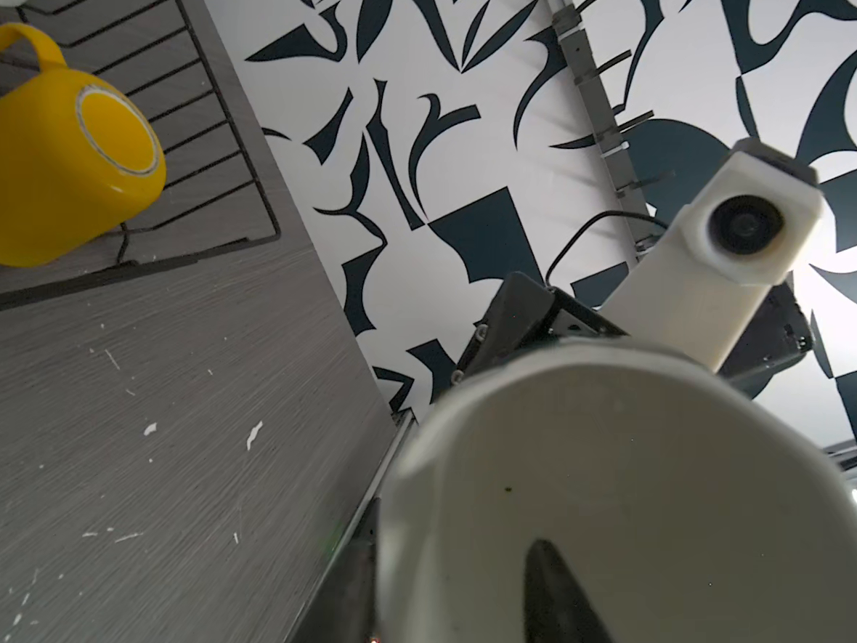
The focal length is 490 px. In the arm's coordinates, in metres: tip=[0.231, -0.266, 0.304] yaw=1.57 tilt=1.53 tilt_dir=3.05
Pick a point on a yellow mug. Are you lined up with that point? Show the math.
Yellow mug: at (52, 165)
Where the gripper would land if lowered straight down: (441, 574)
Gap right in the image ~ -0.103 m
Gap up in the image ~ 0.197 m
Image right, in the arm's axes = (cos(yaw), sin(yaw)) = (cos(1.57), sin(1.57)) = (0.001, 1.000)
Image up, in the arm's axes = (-sin(yaw), cos(yaw)) = (-1.000, 0.001)
Move = gap right * image right + gap up * image up = -0.103 * (0.001, 1.000) + 0.197 * (-1.000, 0.001) = (-0.197, -0.103) m
New position = tip + move = (0.231, -0.266) + (-0.197, -0.103) = (0.034, -0.369) m
Distance to move = sqrt((-0.197)**2 + (-0.103)**2) = 0.222 m
Lined up (within 0.02 m)? 0.222 >= 0.02, so no
